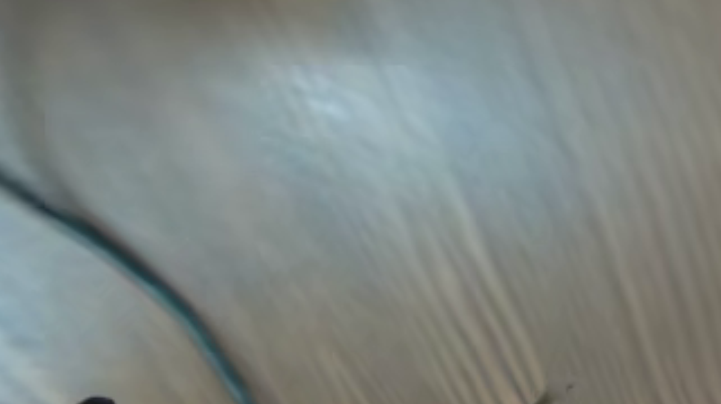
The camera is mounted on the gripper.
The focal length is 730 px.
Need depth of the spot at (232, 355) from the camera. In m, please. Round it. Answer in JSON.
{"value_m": 0.27}
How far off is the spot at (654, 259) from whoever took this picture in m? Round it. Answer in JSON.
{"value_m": 0.27}
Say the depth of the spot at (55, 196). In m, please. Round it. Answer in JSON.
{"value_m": 0.23}
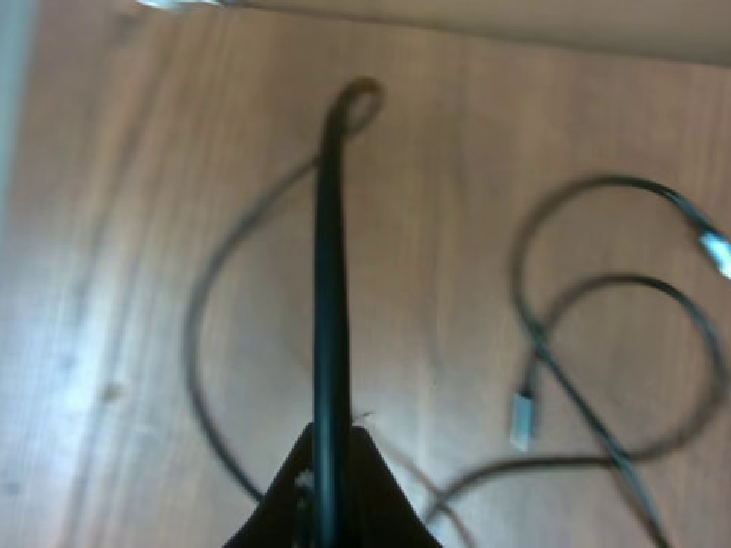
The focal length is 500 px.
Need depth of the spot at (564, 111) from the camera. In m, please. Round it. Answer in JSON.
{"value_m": 0.29}
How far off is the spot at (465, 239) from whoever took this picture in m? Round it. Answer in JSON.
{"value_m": 0.28}
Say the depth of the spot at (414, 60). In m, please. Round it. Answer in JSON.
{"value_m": 0.29}
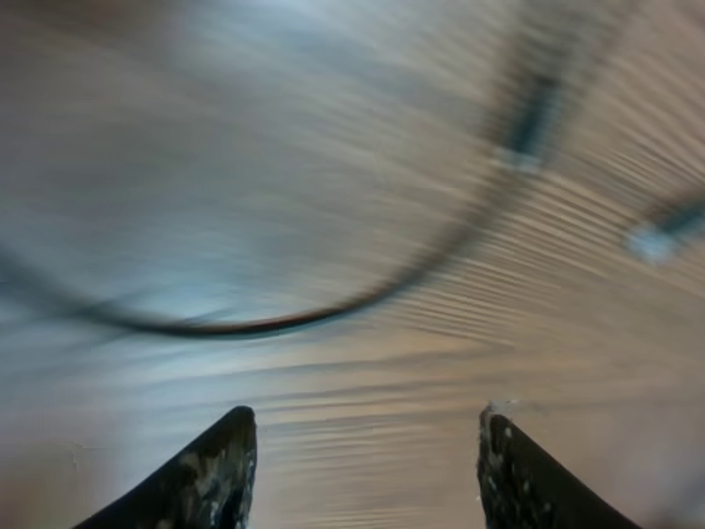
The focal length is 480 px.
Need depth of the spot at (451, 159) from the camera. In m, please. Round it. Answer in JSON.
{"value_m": 0.16}
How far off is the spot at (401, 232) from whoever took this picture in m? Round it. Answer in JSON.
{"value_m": 0.17}
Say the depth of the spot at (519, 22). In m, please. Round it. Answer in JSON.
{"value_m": 0.14}
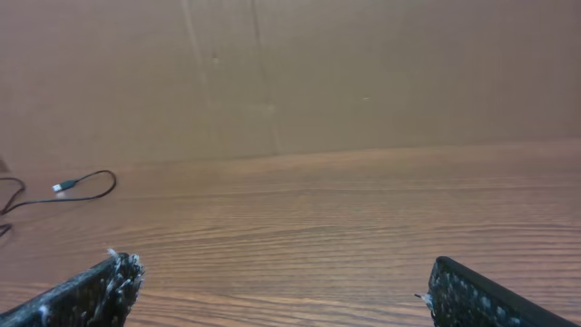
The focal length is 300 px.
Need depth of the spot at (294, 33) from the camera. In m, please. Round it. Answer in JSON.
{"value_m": 0.56}
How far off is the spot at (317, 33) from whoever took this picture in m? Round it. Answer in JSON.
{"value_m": 0.55}
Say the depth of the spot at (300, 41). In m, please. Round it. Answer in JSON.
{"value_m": 0.56}
